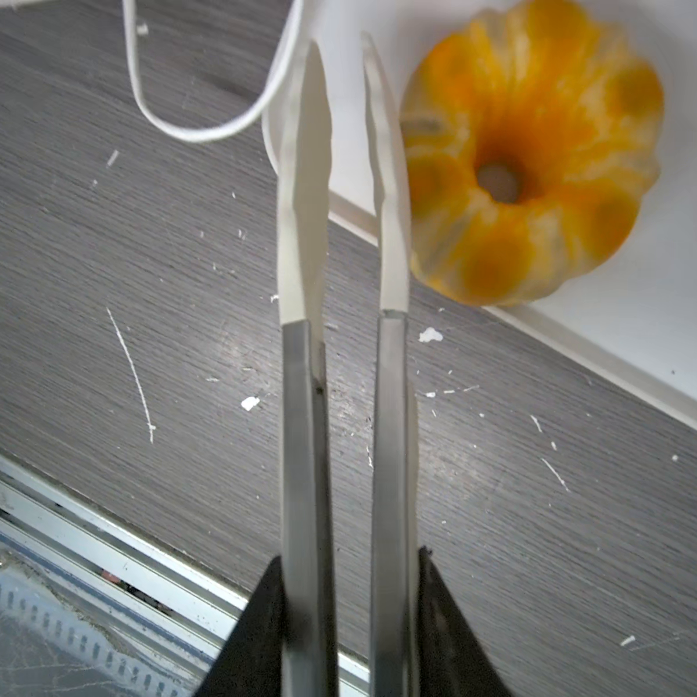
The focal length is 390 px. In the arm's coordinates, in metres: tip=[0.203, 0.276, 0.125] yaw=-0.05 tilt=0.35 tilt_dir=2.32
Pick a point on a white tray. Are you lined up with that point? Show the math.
White tray: pixel (650, 320)
Spot straight below the gripper: (347, 576)
Offset right in the image ≈ 0.104 m
Offset up in the image ≈ 0.045 m
Image right, in the arm's axes = (cos(yaw), sin(yaw)) = (cos(-0.05), sin(-0.05)) = (0.999, -0.050)
Image up, in the arm's axes = (-sin(yaw), cos(yaw)) = (0.050, 0.999)
Move = offset right × image right + offset up × image up = 0.104 × (0.999, -0.050) + 0.045 × (0.050, 0.999) = (0.106, 0.040) m
New position = tip + move = (0.203, 0.276) + (0.106, 0.040) = (0.309, 0.316) m
Length of the move = √(0.106² + 0.040²) = 0.113 m
Lined up (within 0.02 m)? 0.113 ≥ 0.02, so no
